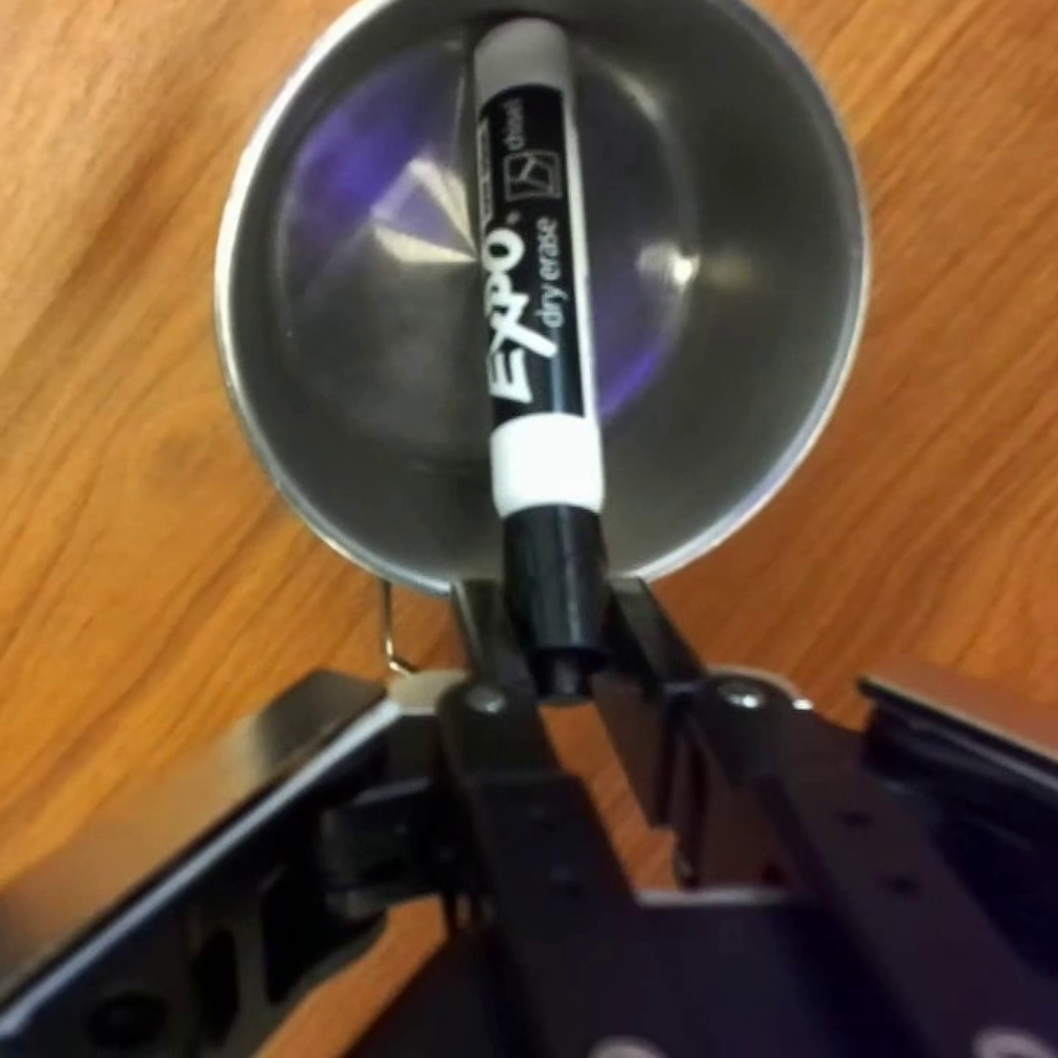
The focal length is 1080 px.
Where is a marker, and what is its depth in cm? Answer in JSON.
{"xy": [532, 294], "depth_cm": 17.4}
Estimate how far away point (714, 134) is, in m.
0.20
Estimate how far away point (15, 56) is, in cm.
20.9
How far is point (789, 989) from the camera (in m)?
0.09
